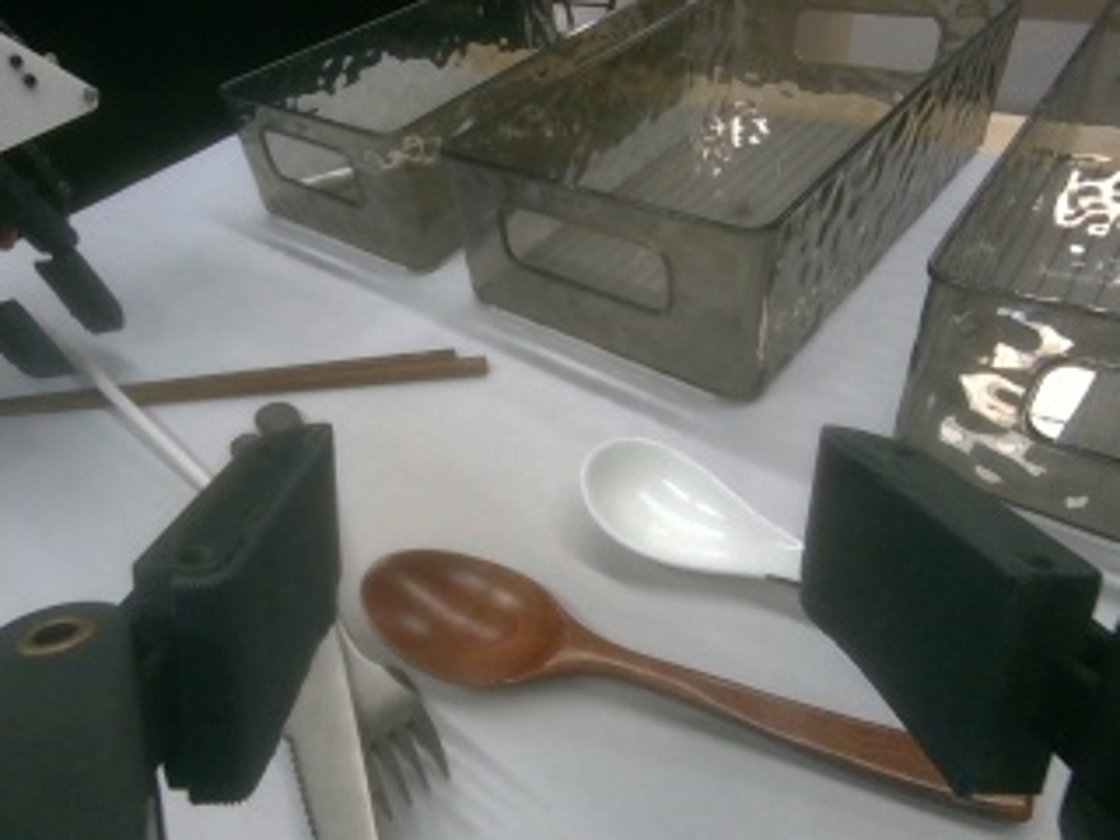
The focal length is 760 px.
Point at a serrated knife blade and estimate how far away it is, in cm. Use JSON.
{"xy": [320, 733], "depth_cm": 20.4}
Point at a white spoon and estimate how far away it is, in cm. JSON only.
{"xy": [666, 509], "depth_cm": 24.8}
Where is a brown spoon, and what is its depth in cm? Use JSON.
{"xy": [463, 617], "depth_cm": 22.2}
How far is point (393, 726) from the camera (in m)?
0.216
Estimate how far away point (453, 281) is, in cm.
38.9
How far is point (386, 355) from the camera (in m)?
0.353
